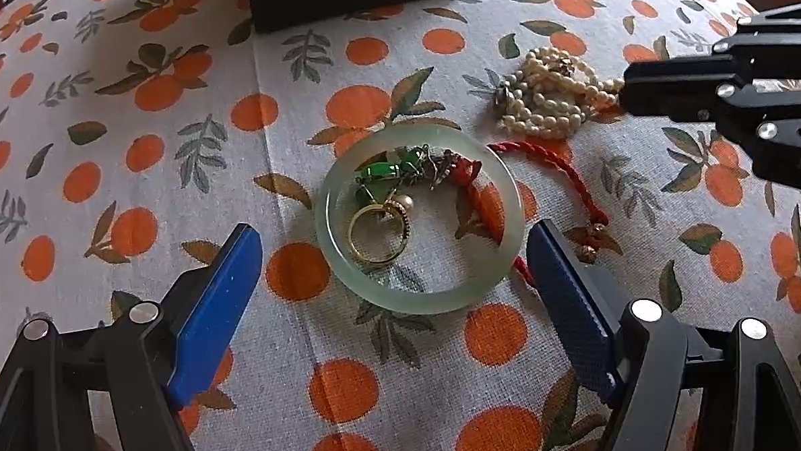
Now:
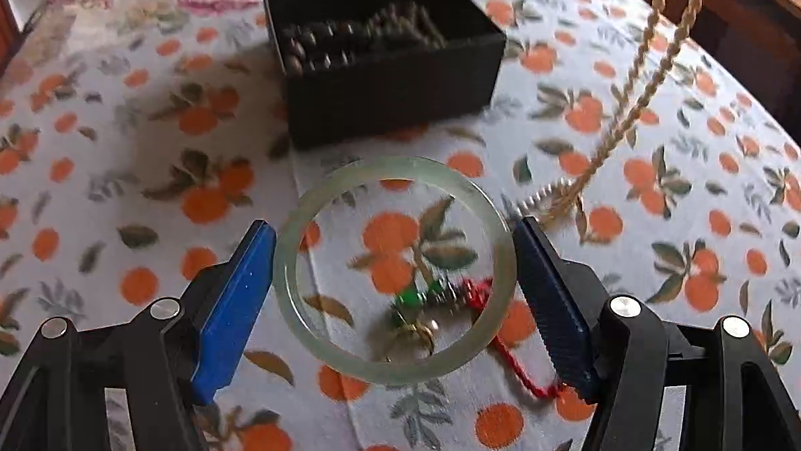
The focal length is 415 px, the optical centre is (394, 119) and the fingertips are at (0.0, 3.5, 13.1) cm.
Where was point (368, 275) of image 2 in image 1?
[330, 149]
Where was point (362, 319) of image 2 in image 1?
[320, 198]
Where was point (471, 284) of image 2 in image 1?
[456, 156]
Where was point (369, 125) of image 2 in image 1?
[338, 3]
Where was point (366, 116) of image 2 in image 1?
out of view
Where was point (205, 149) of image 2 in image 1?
[164, 42]
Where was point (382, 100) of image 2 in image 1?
out of view
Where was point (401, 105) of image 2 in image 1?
out of view
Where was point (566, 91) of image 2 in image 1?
out of view
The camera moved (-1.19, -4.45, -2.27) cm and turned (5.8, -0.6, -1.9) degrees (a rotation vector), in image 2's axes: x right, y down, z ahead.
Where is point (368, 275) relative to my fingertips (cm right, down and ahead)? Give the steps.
In image 1: (330, 149)
Lens distortion: too large to triangulate
Estimated depth ≈ 18.2 cm
Right of the camera ≈ -1.2 cm
Down from the camera ≈ 7.2 cm
From the fingertips = (right, down, depth) − fingertips = (-1.2, 7.2, 18.2) − (0.0, 3.5, 13.1) = (-1.2, 3.7, 5.1) cm
Between the fingers? no
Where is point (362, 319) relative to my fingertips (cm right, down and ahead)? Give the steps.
In image 1: (320, 198)
Lens distortion: too large to triangulate
Estimated depth ≈ 16.6 cm
Right of the camera ≈ -1.4 cm
Down from the camera ≈ 8.8 cm
From the fingertips = (right, down, depth) − fingertips = (-1.4, 8.8, 16.6) − (0.0, 3.5, 13.1) = (-1.4, 5.3, 3.5) cm
Between the fingers? no
